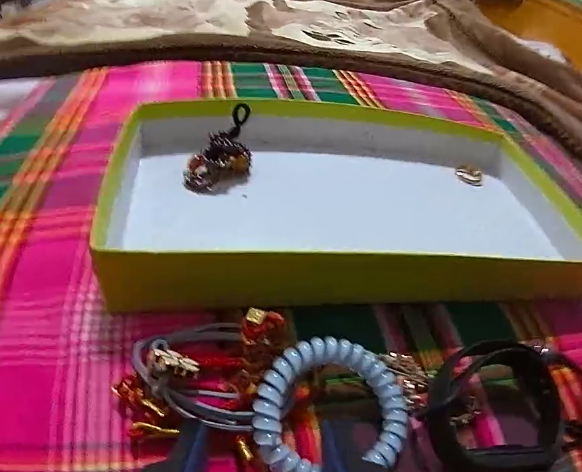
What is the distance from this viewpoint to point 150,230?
0.194 meters

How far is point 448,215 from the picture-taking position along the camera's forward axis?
24.4 cm

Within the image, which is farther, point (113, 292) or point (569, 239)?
point (569, 239)

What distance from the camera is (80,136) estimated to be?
27.0cm

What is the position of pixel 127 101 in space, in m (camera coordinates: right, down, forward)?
(-0.137, -0.124, 0.326)

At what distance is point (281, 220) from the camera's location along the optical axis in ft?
0.695

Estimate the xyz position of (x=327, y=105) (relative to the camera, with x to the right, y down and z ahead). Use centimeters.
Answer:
(2.6, -9.1, 27.1)

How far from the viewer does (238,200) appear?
0.220m

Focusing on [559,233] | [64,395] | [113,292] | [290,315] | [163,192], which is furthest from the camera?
[559,233]

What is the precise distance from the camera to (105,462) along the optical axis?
107mm

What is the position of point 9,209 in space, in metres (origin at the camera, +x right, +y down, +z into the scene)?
(-0.161, -0.024, 0.198)

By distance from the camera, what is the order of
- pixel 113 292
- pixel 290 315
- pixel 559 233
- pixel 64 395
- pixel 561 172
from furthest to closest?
pixel 561 172 → pixel 559 233 → pixel 290 315 → pixel 113 292 → pixel 64 395

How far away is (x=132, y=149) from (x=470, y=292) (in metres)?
0.198

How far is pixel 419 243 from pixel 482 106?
1.104 feet

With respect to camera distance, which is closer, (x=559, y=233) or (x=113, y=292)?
(x=113, y=292)

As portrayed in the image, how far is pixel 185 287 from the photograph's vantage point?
14.9cm

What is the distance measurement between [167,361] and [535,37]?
1.957 metres

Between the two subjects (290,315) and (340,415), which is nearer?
(340,415)

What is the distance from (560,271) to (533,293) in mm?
20

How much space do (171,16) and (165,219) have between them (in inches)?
36.07

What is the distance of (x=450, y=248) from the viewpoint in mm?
218

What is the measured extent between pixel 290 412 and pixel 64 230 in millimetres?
145

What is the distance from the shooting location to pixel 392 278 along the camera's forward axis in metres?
0.164
